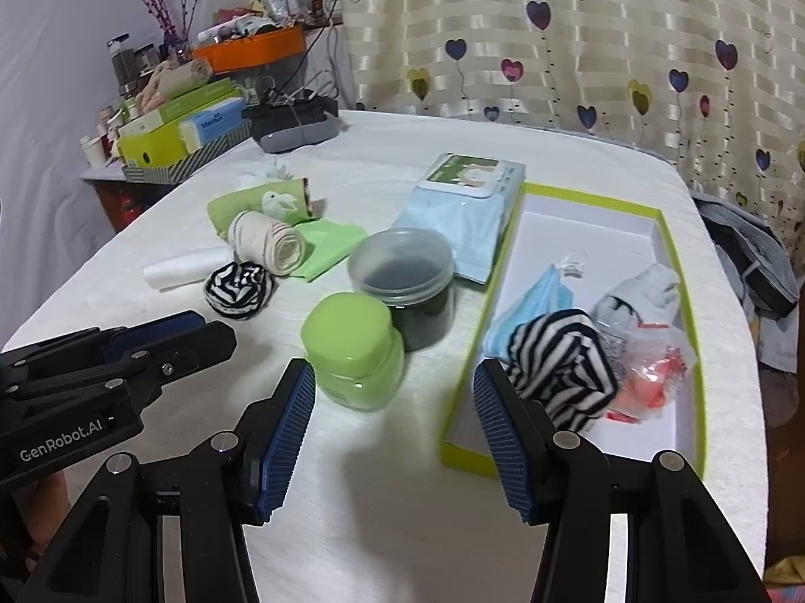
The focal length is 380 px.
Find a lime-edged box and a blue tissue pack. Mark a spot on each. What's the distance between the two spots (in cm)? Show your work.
Lime-edged box: at (660, 222), depth ≈ 29.5 cm
Blue tissue pack: at (466, 218), depth ≈ 27.7 cm
Difference in the image plane ≈ 20.7 cm
Depth difference = 29.5 - 27.7 = 1.8 cm
Straight-line distance = √(difference in the image plane² + depth difference²) = √(20.7² + 1.8²) = 20.8 cm
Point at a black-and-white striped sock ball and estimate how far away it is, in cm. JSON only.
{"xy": [239, 292], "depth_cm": 29.7}
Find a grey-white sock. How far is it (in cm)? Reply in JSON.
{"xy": [642, 292], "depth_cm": 20.3}
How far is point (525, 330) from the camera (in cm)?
20.3
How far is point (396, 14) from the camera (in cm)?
63.6
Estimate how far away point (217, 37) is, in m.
0.741
